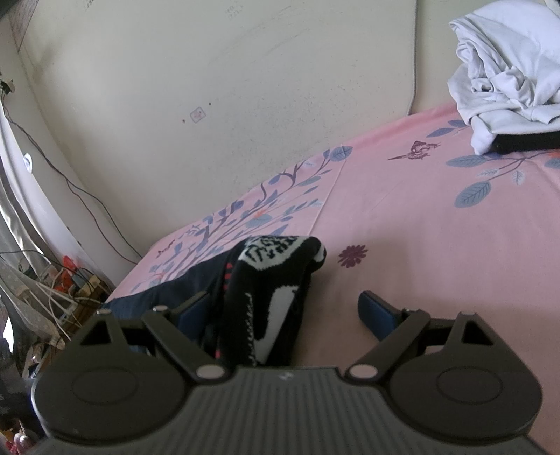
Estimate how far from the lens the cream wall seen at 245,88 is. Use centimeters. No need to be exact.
42 cm
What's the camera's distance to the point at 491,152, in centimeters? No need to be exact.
21 cm
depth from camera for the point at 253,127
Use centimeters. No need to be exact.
47 cm
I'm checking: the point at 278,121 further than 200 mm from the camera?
yes
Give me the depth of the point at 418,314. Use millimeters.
87 mm
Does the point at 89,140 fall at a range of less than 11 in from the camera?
no
